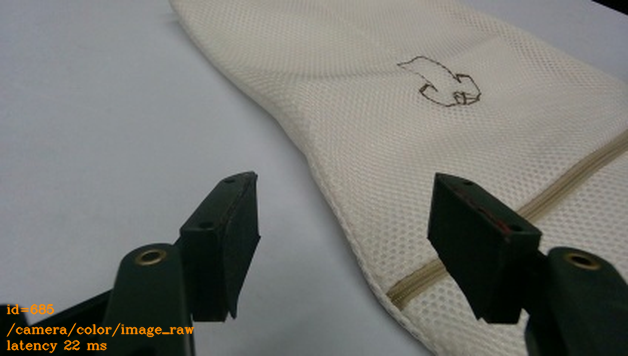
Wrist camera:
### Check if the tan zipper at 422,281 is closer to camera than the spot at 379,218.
Yes.

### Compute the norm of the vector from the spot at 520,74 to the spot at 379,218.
My estimate is 22.0 cm.

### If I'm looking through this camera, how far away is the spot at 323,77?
Somewhere near 24.0 cm.

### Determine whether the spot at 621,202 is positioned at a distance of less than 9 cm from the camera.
No.

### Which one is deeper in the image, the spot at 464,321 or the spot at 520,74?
That's the spot at 520,74.

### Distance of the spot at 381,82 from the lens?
24.7 cm from the camera.

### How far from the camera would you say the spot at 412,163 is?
20.2 cm.

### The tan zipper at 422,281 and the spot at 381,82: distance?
Close to 15.5 cm.

